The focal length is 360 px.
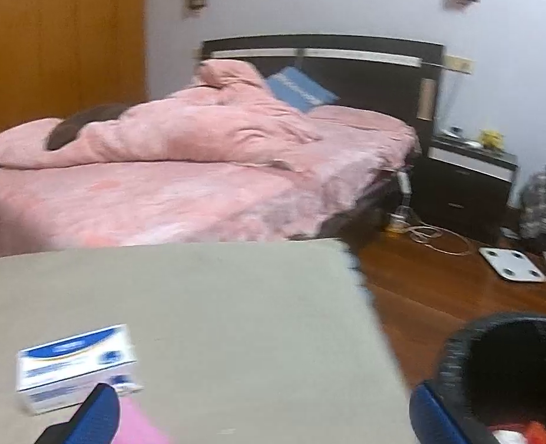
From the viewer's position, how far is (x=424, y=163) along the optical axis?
183.3 cm

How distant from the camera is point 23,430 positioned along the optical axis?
20.8cm

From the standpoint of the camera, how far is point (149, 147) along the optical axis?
1112 mm

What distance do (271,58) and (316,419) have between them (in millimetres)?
2649

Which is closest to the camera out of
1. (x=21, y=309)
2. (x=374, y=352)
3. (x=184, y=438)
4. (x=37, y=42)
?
(x=184, y=438)

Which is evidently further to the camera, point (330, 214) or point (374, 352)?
point (330, 214)

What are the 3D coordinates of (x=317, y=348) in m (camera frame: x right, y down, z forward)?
(0.043, 0.119, 0.326)

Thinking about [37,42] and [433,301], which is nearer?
[433,301]

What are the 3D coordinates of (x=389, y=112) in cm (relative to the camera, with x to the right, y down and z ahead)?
(72.4, -71.0, 213.5)

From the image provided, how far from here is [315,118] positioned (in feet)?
6.706

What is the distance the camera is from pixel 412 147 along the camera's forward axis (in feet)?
6.295

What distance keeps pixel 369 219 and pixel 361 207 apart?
0.141 m

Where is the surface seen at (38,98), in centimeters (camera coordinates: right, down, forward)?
(-198.1, -115.4, 252.0)

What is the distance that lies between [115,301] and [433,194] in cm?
182.4

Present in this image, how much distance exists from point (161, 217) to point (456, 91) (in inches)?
77.24

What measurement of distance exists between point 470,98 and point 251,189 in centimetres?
170.6

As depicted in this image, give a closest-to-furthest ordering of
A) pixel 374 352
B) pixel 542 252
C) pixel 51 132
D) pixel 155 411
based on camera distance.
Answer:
pixel 155 411 → pixel 374 352 → pixel 51 132 → pixel 542 252

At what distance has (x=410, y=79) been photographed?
200.7 centimetres

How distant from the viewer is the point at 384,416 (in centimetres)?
25.1

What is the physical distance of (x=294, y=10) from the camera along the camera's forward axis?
2331mm

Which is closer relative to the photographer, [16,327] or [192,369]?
[192,369]

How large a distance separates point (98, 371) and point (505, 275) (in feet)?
5.564

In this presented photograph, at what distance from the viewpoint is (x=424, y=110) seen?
78.96 inches
